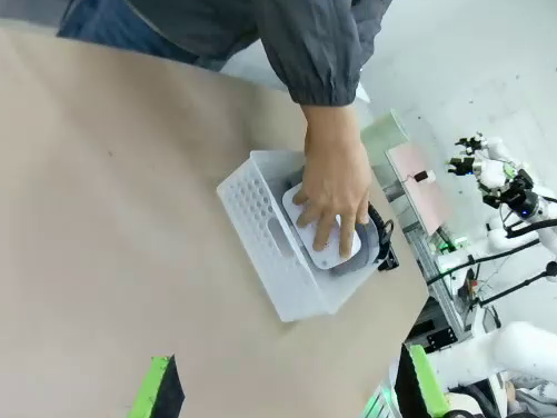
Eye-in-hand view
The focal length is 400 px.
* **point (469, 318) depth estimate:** 2392 mm.
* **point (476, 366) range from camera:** 861 mm.
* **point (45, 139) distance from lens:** 337 mm.
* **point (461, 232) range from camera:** 2759 mm.
